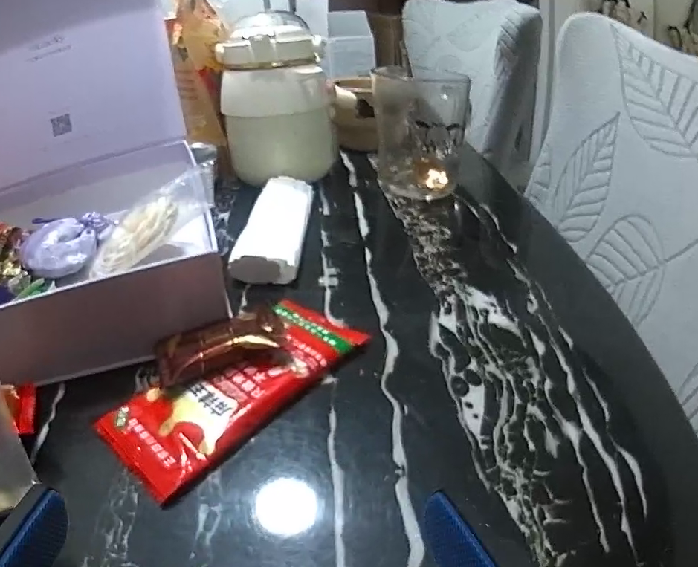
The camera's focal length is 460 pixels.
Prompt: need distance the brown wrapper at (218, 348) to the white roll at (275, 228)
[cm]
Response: Measured point to point, the brown wrapper at (218, 348) and the white roll at (275, 228) are 12.7 cm apart.

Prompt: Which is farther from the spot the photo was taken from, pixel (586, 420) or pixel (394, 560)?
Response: Between pixel (394, 560) and pixel (586, 420), the one that lies farther from the camera is pixel (586, 420).

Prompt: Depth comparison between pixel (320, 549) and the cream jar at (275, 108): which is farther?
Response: Of pixel (320, 549) and the cream jar at (275, 108), the one farther from the camera is the cream jar at (275, 108).

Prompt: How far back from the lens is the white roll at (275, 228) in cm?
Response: The estimated depth of the white roll at (275, 228) from the camera is 31.7 cm.

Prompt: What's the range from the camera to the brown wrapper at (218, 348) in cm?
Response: Relative to the camera, the brown wrapper at (218, 348) sits at a depth of 21.1 cm.

